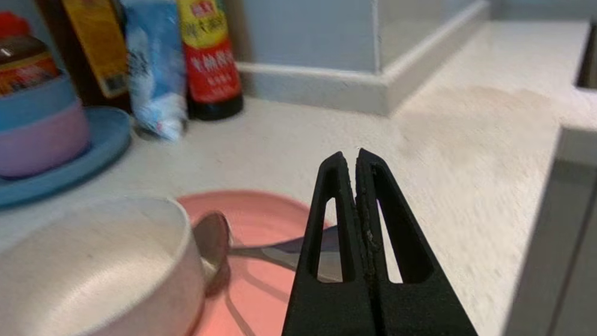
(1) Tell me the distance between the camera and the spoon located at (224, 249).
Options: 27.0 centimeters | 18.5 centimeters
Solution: 27.0 centimeters
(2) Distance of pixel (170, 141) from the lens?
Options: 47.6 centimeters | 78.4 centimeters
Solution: 47.6 centimeters
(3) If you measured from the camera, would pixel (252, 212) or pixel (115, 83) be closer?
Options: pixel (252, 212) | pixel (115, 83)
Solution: pixel (252, 212)
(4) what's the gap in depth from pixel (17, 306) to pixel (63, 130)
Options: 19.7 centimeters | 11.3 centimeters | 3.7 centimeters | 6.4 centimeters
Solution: 19.7 centimeters
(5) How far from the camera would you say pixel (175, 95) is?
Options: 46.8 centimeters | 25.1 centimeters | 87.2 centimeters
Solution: 46.8 centimeters
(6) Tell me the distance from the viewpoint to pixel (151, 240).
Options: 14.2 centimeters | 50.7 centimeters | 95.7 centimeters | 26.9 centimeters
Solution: 26.9 centimeters
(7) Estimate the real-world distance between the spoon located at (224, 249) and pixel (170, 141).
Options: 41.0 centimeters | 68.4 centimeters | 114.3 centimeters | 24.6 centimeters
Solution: 24.6 centimeters
